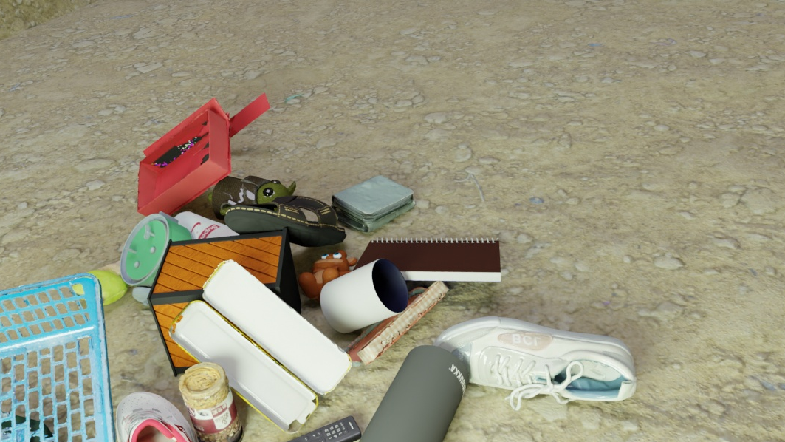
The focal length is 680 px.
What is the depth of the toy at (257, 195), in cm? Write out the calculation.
Edge pixels: (213, 210), (295, 182)
Physical size across the view ≈ 16.2 cm
Size in the image = sqrt((295 - 213)^2 + (210 - 182)^2) = 87 px
Depth = focal length * physical size / size in the image = 680 * 16.2 / 87 = 126.6 cm
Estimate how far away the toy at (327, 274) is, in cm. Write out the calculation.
Edge pixels: (302, 292), (346, 253)
Physical size across the view ≈ 9.1 cm
Size in the image = sqrt((346 - 302)^2 + (292 - 253)^2) = 59 px
Depth = focal length * physical size / size in the image = 680 * 9.1 / 59 = 104.9 cm
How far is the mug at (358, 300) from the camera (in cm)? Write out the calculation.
Edge pixels: (323, 314), (404, 279)
Physical size across the view ≈ 12.5 cm
Size in the image = sqrt((404 - 323)^2 + (314 - 279)^2) = 88 px
Depth = focal length * physical size / size in the image = 680 * 12.5 / 88 = 96.6 cm
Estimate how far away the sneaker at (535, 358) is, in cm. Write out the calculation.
Edge pixels: (433, 343), (636, 382)
Physical size across the view ≈ 24.8 cm
Size in the image = sqrt((636 - 433)^2 + (382 - 343)^2) = 207 px
Depth = focal length * physical size / size in the image = 680 * 24.8 / 207 = 81.5 cm
